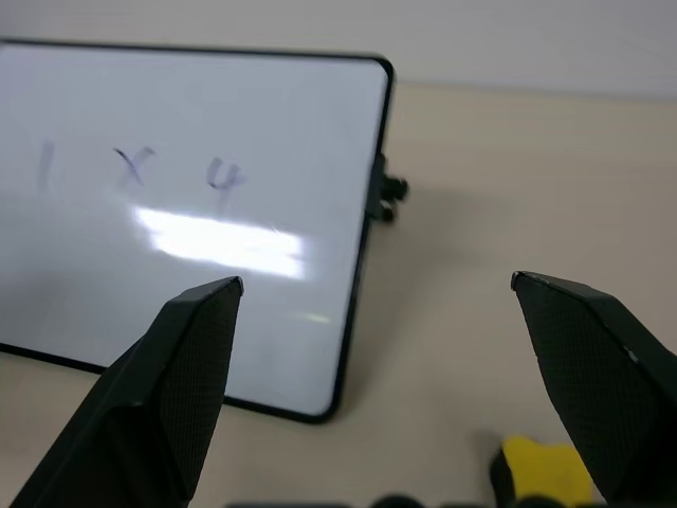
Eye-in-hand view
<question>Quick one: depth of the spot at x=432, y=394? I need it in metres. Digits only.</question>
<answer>0.219</answer>
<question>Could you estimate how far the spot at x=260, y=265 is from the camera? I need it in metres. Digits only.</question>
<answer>0.229</answer>
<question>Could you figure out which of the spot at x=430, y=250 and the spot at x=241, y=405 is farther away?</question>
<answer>spot at x=430, y=250</answer>
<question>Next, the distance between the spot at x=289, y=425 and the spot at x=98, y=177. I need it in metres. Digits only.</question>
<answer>0.186</answer>
